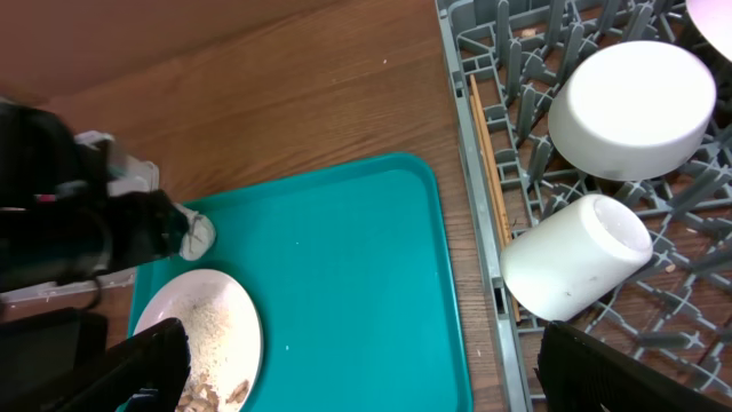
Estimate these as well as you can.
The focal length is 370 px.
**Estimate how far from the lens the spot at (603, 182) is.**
about 347 millimeters

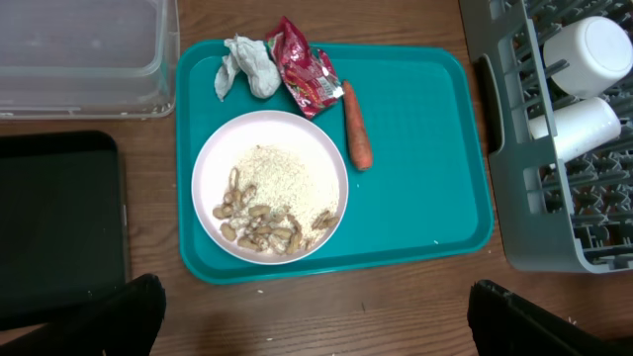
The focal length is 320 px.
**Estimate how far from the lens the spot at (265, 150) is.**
about 402 millimeters

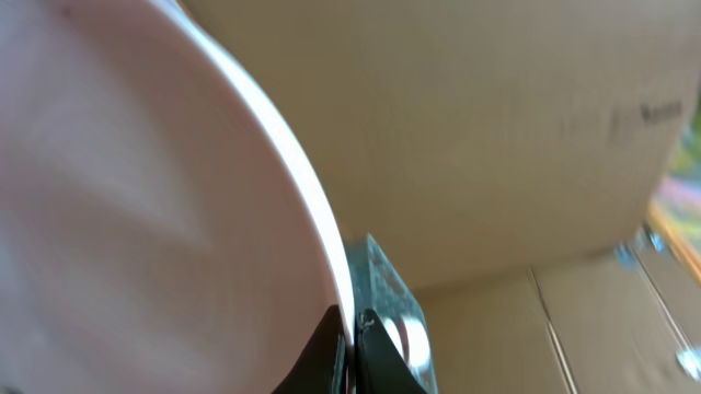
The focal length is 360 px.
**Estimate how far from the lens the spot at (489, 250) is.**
about 1074 millimeters

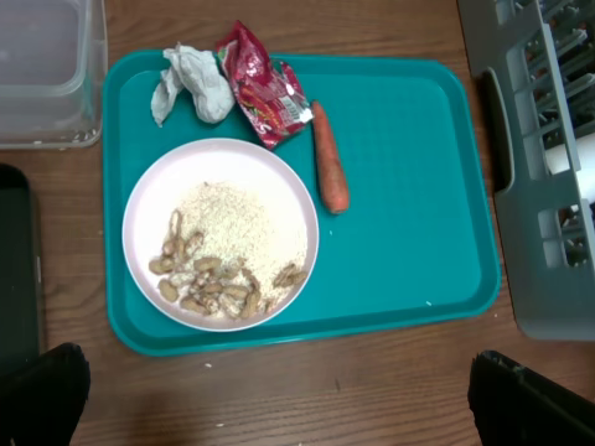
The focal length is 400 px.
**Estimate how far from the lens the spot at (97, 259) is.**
about 367 millimeters

